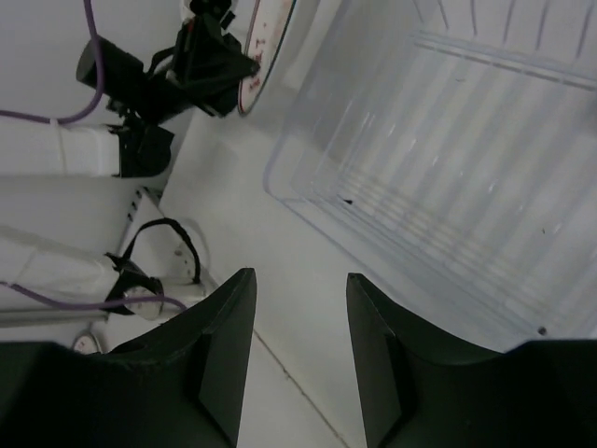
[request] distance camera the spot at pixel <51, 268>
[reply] Roughly 43.0 centimetres.
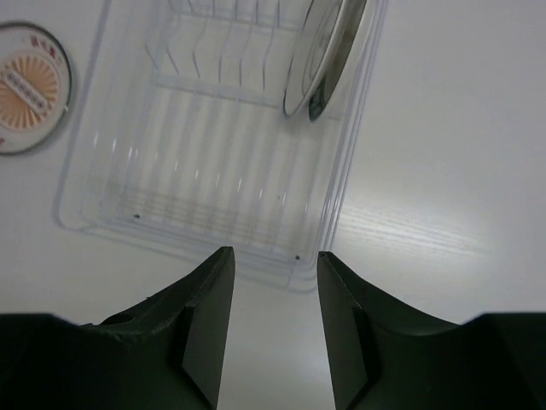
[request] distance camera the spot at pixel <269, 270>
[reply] Roughly 44.3 centimetres.
